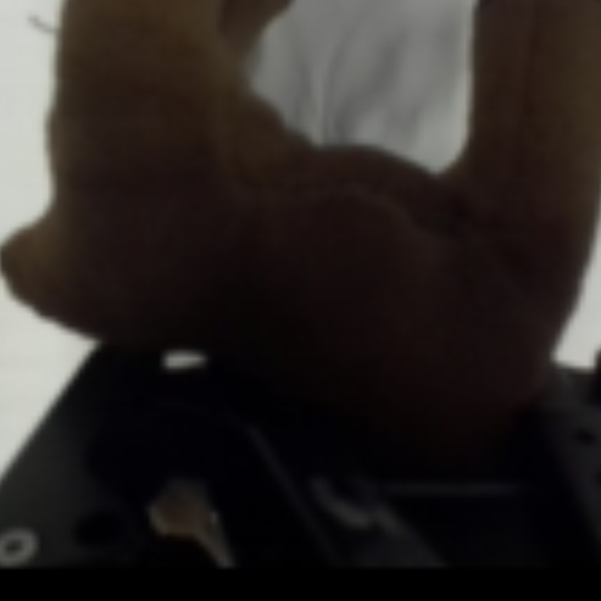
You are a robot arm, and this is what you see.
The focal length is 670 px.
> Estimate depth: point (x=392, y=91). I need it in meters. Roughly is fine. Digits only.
0.30
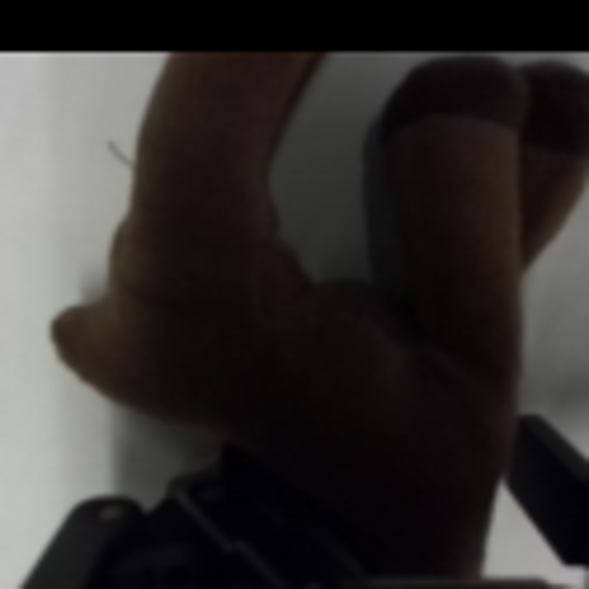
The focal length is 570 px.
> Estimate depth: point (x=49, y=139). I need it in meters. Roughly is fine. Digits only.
0.16
